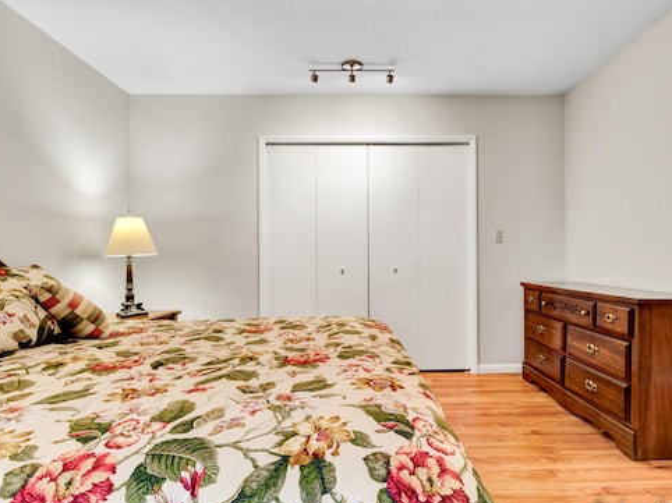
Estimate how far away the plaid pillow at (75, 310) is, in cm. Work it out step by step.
Opposite edges: (37, 284), (103, 337)
Actual size ≈ 37.5 cm
Size in pixels = √((103 − 37)² + (337 − 284)²) = 85 px
Focal length ≈ 440 px
Distance from the camera = focal length × actual size / size in pixels = 440 × 37.5 / 85 = 194.1 cm
